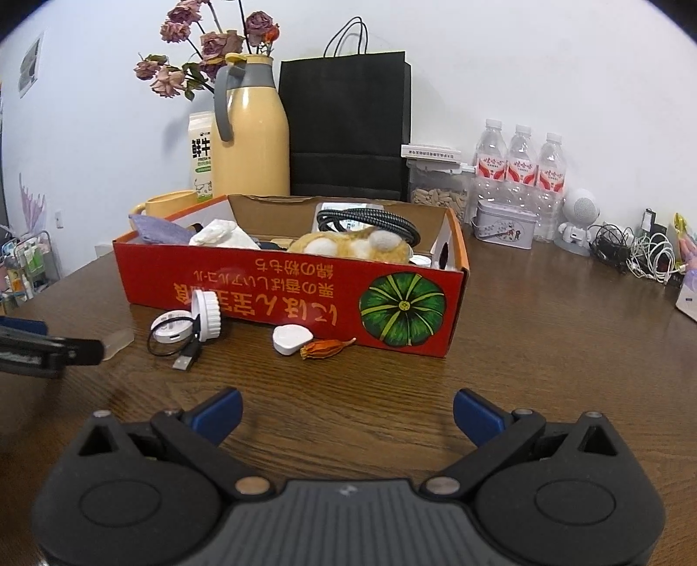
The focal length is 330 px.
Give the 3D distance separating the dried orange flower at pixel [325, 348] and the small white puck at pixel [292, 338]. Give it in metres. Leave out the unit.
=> 0.026
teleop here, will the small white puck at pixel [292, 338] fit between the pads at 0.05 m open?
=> yes
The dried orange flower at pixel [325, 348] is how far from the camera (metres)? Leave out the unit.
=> 0.228
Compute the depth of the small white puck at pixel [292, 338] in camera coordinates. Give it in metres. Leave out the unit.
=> 0.233
